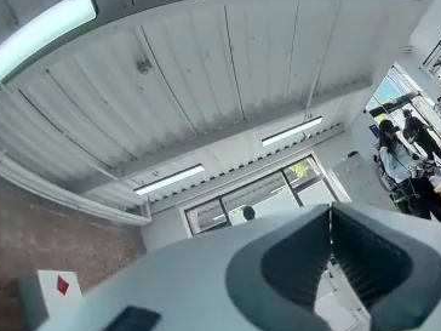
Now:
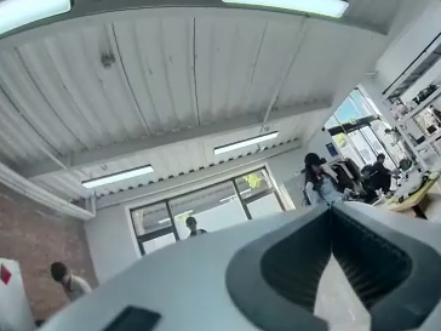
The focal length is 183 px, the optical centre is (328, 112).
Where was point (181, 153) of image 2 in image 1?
[229, 149]
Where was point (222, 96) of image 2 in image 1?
[263, 87]
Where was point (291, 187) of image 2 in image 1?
[340, 172]
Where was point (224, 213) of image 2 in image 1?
[276, 204]
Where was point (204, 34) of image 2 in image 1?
[236, 24]
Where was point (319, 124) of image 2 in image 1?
[360, 106]
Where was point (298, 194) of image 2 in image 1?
[348, 179]
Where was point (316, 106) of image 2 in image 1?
[357, 87]
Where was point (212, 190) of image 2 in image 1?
[262, 183]
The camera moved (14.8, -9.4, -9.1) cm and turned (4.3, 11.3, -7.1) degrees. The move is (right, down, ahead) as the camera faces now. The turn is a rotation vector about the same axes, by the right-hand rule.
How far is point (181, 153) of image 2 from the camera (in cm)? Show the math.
Match in image 1: (229, 149)
Lens distortion: too large to triangulate
Estimated depth ≈ 287.9 cm
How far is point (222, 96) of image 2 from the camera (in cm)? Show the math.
Match in image 1: (263, 87)
Lens distortion: too large to triangulate
Estimated depth ≈ 242.6 cm
